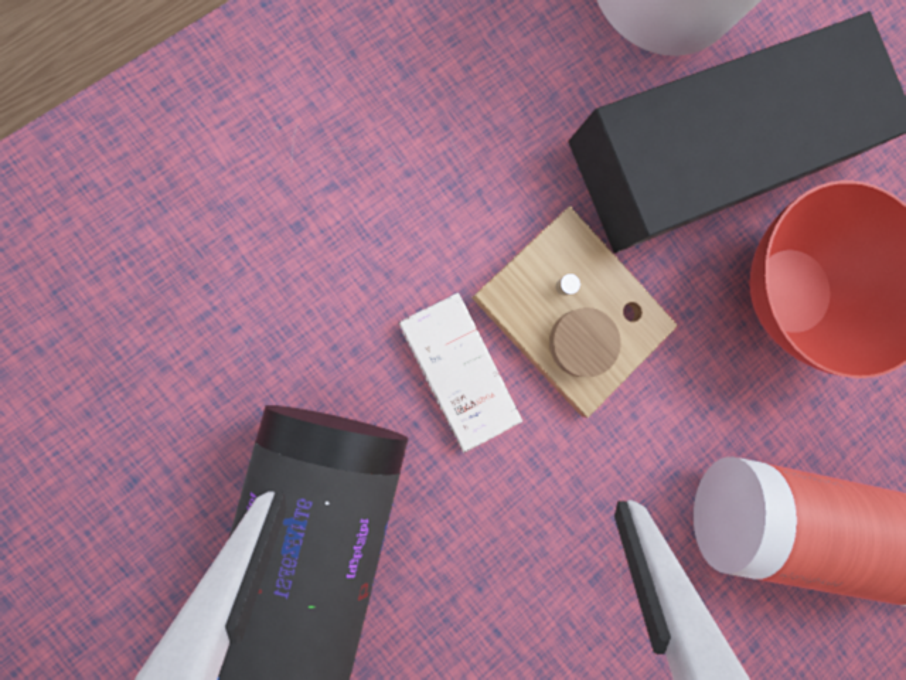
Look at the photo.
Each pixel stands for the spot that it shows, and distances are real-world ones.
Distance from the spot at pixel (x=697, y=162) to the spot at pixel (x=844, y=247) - 0.110 metres
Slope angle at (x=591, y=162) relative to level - 90 deg
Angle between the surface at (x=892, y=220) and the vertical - 18 deg
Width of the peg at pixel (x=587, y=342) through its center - 0.035 metres
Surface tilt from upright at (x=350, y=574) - 51 deg
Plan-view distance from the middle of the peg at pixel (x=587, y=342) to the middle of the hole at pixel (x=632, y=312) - 0.033 metres
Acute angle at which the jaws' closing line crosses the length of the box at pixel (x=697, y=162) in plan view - 24 deg
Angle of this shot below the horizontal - 81 deg
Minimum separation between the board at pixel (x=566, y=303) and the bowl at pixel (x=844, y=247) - 0.038 metres
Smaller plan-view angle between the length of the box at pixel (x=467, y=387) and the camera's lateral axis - 63 deg
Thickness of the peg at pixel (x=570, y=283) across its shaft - 0.009 metres
